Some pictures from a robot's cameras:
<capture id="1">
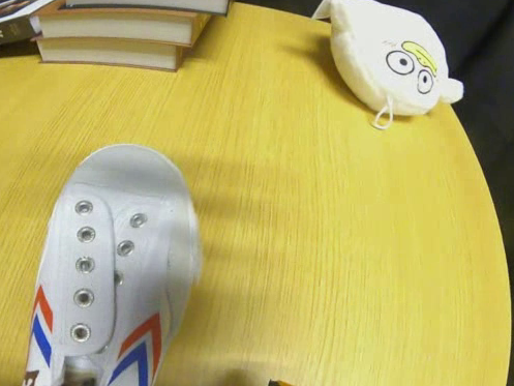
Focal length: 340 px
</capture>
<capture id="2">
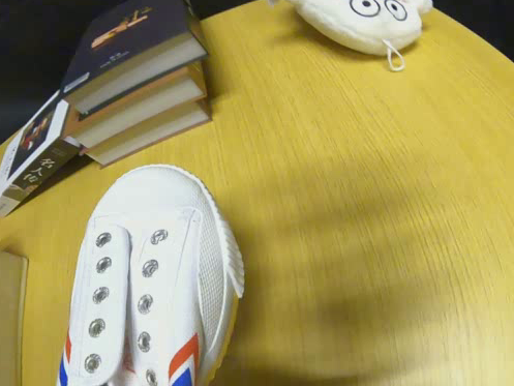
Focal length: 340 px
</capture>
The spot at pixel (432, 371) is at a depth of 17 centimetres.
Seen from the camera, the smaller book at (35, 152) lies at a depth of 40 centimetres.
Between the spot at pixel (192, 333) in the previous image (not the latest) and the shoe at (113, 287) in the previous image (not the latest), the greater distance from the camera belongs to the spot at pixel (192, 333) in the previous image (not the latest).
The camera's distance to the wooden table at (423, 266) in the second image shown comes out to 22 centimetres.
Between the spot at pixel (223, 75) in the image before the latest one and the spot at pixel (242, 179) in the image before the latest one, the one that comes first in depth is the spot at pixel (242, 179) in the image before the latest one.
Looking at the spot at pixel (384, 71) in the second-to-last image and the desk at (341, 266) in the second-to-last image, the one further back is the spot at pixel (384, 71) in the second-to-last image.
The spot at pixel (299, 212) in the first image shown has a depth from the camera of 25 centimetres.
